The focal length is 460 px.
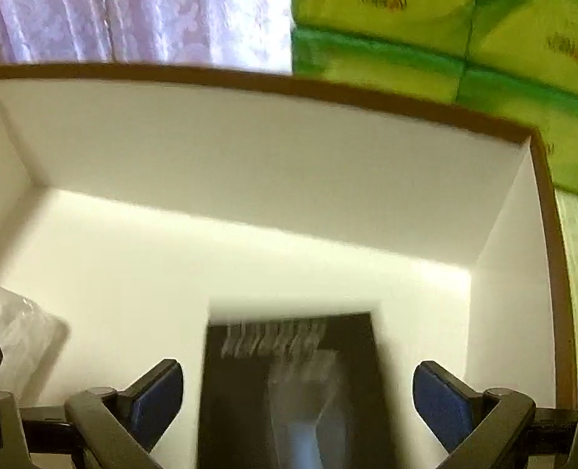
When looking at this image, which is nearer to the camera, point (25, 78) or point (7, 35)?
point (25, 78)

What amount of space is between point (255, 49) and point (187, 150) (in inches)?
43.33

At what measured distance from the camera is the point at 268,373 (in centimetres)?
19.8

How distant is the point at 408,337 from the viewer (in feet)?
0.84

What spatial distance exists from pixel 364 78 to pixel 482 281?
0.18 meters

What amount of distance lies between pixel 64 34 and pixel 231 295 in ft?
4.28

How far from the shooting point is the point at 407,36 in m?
0.30

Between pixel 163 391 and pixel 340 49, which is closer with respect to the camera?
pixel 163 391

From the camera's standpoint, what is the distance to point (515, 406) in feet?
0.27

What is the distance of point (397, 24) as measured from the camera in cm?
29.5

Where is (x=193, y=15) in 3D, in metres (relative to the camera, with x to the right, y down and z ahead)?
(-0.270, -0.622, 1.188)

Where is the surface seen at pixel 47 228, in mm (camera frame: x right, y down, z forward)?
(-178, -6, 309)

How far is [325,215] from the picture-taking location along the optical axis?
28.0 cm

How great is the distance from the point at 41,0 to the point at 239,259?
1307 millimetres

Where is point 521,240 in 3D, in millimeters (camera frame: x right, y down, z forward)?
(107, 2, 194)

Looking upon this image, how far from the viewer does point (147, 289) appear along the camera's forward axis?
0.910 ft

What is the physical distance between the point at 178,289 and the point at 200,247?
0.03 m

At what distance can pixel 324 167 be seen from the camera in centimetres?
25.2

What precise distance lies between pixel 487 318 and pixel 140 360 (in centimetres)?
19.3

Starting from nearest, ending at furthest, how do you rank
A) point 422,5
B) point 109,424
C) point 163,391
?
point 109,424 < point 163,391 < point 422,5

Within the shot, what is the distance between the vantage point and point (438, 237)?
26.9 cm

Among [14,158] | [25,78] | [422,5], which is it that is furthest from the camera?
[14,158]

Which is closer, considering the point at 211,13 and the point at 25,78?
the point at 25,78
